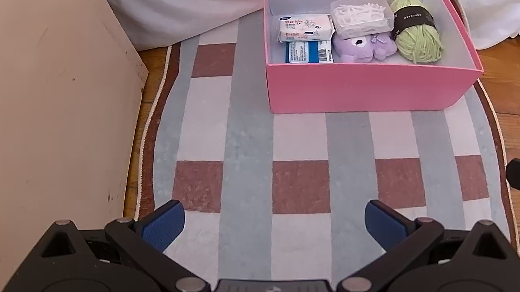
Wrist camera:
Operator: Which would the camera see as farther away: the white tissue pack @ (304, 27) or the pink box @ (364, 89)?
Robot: white tissue pack
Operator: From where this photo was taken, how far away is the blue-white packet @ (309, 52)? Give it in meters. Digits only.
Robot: 0.401
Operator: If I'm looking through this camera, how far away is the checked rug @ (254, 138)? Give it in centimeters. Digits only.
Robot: 37.5
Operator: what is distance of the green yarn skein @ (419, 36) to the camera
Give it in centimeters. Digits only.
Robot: 36.5
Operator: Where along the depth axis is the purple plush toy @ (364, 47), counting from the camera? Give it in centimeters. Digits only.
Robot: 38.8
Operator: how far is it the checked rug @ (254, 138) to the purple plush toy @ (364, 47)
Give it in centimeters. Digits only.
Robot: 20.9
